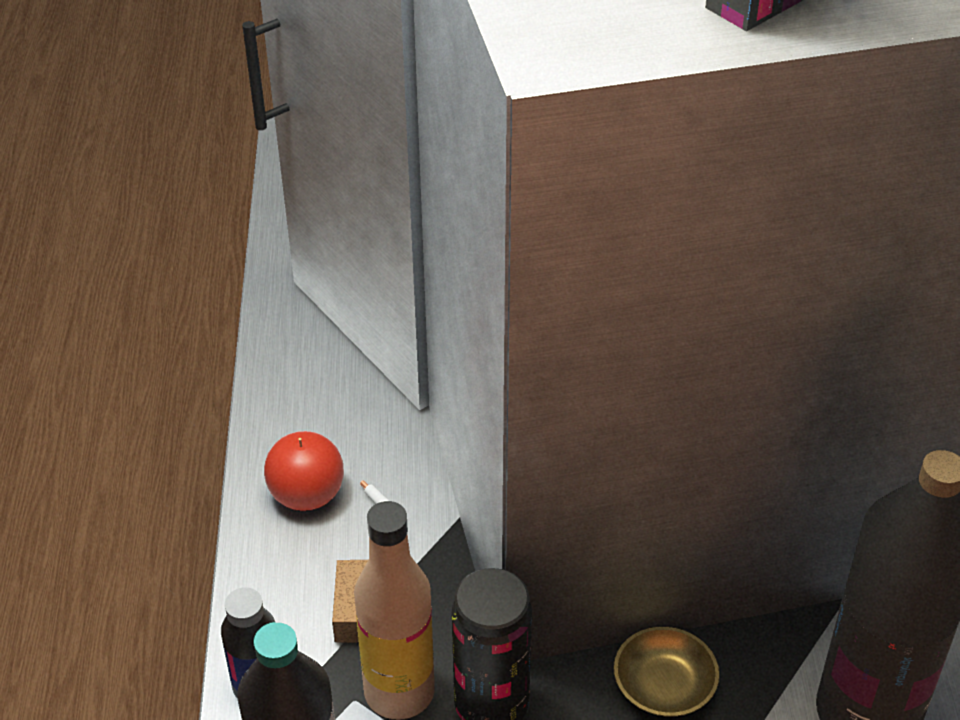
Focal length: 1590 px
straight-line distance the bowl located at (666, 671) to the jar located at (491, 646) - 0.7 feet
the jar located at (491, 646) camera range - 4.0 feet
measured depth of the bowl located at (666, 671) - 4.4 feet
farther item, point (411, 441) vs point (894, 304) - Point (411, 441)
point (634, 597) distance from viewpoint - 4.4 feet
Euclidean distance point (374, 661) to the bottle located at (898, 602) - 1.3 feet
